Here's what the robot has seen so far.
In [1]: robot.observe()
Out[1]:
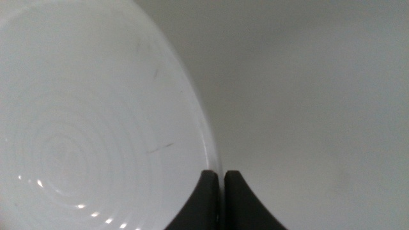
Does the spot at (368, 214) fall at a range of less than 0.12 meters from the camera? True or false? False
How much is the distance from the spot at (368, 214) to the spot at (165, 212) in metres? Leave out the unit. 0.132
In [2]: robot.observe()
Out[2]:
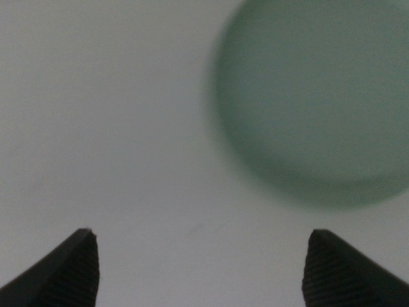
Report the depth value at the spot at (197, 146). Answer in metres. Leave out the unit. 0.296
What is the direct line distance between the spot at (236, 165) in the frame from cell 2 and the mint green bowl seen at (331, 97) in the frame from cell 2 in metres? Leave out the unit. 0.085
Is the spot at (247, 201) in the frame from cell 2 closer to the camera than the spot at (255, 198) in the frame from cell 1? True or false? False
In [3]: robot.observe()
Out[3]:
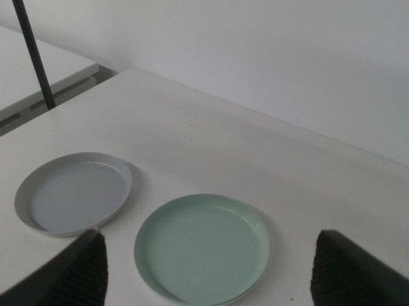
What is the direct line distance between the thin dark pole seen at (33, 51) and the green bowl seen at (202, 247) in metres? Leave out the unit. 0.547
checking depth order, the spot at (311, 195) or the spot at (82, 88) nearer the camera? spot at (311, 195)
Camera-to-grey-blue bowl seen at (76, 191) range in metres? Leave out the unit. 0.636
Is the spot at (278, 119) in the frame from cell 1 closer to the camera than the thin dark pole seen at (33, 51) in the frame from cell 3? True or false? True
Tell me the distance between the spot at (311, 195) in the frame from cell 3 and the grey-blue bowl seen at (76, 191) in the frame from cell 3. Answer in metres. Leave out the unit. 0.383
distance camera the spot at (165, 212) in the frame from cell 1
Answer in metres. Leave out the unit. 0.133
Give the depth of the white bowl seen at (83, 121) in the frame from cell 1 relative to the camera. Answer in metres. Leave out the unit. 0.134
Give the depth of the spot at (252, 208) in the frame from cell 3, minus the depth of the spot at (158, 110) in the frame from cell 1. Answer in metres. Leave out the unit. 0.469
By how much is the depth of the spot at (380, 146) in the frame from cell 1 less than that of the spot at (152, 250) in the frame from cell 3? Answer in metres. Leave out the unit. 0.359
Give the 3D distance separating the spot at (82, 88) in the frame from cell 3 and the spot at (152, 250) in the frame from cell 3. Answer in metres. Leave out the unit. 0.650
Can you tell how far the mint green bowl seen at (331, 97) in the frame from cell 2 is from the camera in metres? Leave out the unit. 0.292
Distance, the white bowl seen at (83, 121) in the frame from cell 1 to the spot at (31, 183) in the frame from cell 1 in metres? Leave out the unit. 0.046
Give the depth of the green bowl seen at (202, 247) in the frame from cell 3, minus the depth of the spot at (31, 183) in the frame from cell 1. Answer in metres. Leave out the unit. 0.393
